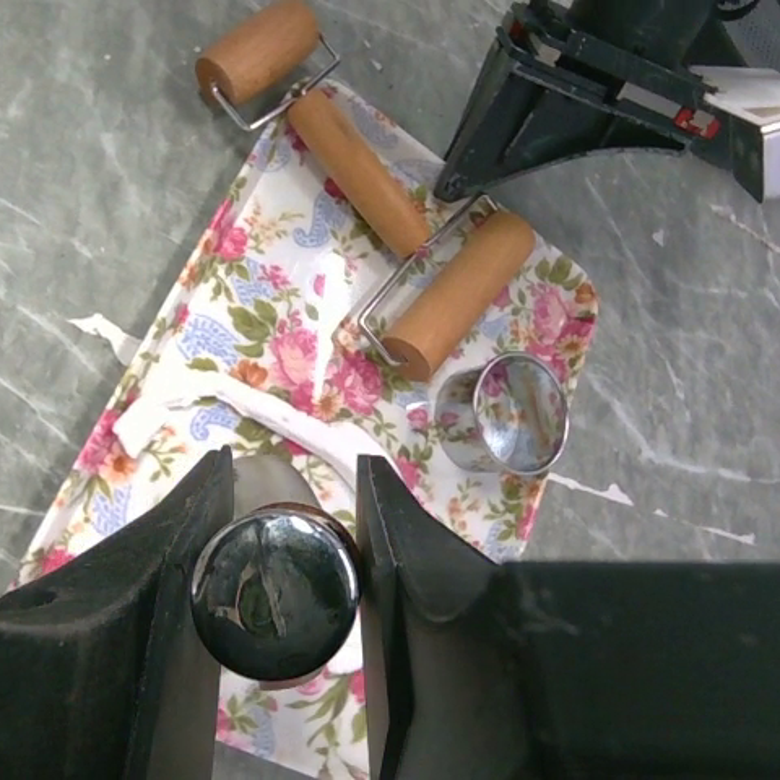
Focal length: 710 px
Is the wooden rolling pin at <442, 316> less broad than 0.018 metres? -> No
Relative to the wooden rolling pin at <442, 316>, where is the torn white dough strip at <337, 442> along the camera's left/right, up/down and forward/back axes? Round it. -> Left: 0.05 metres, down: 0.06 metres and back: 0.01 metres
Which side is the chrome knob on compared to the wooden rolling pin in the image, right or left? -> Left
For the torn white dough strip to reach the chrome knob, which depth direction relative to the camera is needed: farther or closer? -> Closer
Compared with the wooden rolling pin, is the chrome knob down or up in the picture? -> Down
